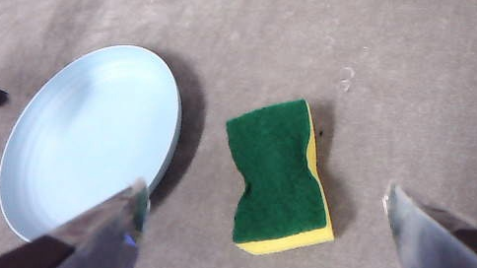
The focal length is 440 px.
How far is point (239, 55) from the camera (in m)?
0.420
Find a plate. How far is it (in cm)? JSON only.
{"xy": [83, 138], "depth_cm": 43.5}
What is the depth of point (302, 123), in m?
0.322
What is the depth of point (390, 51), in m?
0.358
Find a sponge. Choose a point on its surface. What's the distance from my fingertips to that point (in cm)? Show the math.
Where the fingertips would meet: at (268, 193), depth ≈ 13.4 cm
Sponge: at (276, 174), depth ≈ 30.7 cm
Forward = object depth - fingertip depth = 30.7 - 13.4 = 17.3 cm
Right of the fingertips ≈ 0.5 cm
Down from the fingertips ≈ 2.0 cm
Total distance = sqrt(forward^2 + right^2 + down^2) = sqrt(17.3^2 + 0.5^2 + 2.0^2) = 17.4 cm
